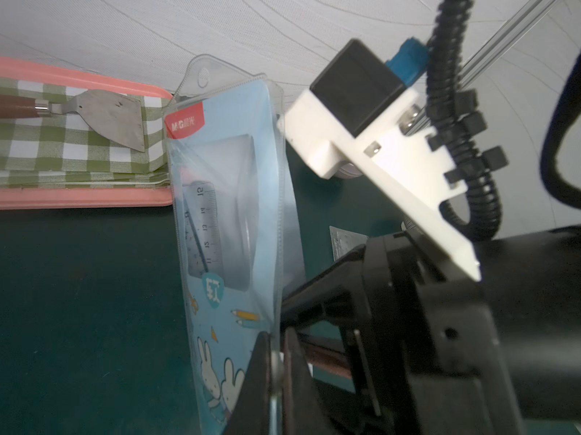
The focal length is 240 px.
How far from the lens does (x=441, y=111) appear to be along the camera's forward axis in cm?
8.7

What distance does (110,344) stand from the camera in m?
0.225

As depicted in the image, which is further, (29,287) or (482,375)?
(29,287)

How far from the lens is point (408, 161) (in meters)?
0.093

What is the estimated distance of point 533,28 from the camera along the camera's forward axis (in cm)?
53.3

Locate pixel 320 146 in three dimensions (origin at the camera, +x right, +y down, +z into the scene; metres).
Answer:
(0.011, -0.025, 0.092)

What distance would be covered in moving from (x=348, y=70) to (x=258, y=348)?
99 millimetres

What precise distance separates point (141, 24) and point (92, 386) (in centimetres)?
42.5

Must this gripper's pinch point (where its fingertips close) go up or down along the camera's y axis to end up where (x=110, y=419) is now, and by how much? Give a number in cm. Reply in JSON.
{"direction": "down", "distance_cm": 11.5}

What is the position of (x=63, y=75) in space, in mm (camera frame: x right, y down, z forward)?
(-319, -186, 313)

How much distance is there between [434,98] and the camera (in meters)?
0.087

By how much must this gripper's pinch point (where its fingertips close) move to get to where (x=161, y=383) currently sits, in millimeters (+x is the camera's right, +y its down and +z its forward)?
(-118, 102, 134)

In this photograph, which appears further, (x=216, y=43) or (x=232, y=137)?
(x=216, y=43)

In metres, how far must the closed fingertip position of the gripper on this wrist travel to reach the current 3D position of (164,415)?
0.207

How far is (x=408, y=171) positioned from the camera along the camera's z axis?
93 millimetres

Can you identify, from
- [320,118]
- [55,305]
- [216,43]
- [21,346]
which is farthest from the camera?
[216,43]

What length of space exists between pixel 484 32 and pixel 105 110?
0.746m

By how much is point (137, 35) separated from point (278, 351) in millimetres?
451

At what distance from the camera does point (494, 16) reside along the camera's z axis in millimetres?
522

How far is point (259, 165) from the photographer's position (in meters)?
0.099

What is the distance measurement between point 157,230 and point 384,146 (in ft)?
0.943

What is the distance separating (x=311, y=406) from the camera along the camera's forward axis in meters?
0.064

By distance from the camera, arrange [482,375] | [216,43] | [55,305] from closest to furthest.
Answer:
[482,375]
[55,305]
[216,43]

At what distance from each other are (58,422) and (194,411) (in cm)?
10.7

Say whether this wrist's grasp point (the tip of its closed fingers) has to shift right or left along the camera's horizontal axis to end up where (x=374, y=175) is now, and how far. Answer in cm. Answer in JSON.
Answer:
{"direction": "right", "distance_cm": 3.6}

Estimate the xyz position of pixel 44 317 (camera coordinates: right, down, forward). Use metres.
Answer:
(-0.227, 0.087, 0.211)
